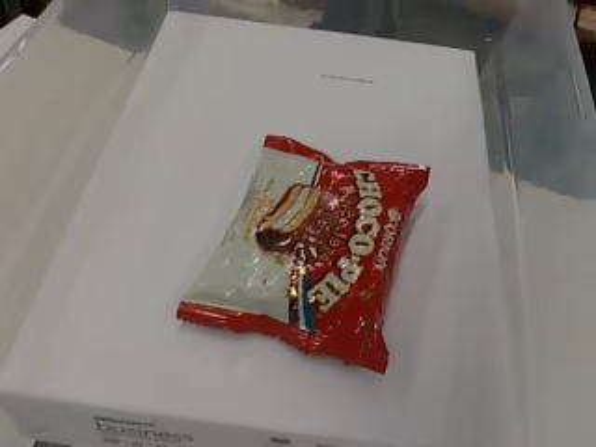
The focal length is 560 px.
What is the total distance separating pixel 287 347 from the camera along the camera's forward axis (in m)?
0.245

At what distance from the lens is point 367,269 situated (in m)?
0.252

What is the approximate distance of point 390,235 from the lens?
265 millimetres

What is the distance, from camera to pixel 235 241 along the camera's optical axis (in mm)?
261

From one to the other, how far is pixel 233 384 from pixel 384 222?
0.332 feet

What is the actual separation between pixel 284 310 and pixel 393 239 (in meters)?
0.063

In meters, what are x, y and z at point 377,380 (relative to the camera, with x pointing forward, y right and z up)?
(0.240, 0.032, -0.067)

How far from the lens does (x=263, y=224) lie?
0.869 feet

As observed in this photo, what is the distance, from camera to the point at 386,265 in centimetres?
25.6

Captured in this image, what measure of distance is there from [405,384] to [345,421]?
3.1cm

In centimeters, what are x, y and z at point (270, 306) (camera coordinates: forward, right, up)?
(24.2, -1.3, -3.6)

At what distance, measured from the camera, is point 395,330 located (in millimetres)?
255

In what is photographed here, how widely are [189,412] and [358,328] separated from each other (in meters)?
0.076

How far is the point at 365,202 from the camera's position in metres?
0.274

